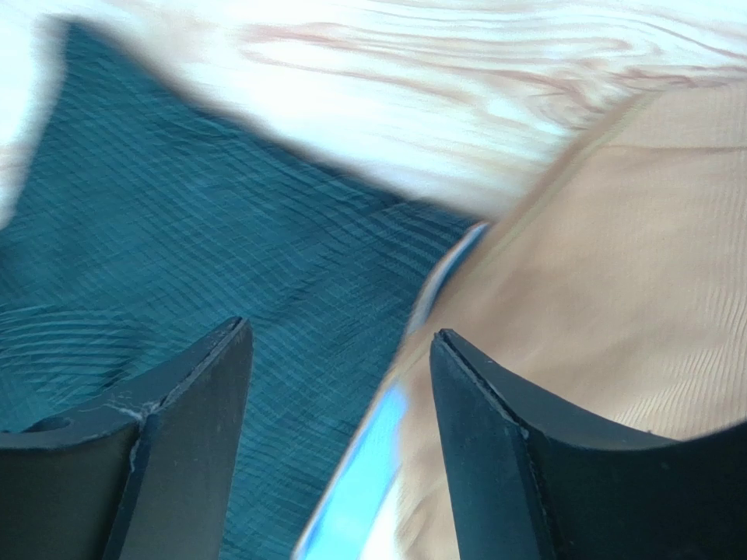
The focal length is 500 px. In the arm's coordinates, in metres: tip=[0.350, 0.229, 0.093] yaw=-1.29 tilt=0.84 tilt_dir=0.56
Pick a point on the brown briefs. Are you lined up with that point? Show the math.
Brown briefs: at (668, 268)
Where the gripper would land if it went straight down: (392, 303)
Offset right in the image ≈ 0.106 m
Offset up in the image ≈ 0.016 m
Image right, in the arm's axes = (cos(yaw), sin(yaw)) = (cos(-1.29), sin(-1.29)) = (0.277, -0.961)
Image up, in the arm's axes = (-sin(yaw), cos(yaw)) = (0.961, 0.277)
Move = offset right * image right + offset up * image up = 0.106 * (0.277, -0.961) + 0.016 * (0.961, 0.277) = (0.045, -0.097) m
New position = tip + move = (0.350, 0.229) + (0.045, -0.097) = (0.395, 0.132) m
Distance to move = sqrt(0.045^2 + (-0.097)^2) = 0.107 m
Lined up (within 0.02 m)? 0.107 >= 0.02, so no
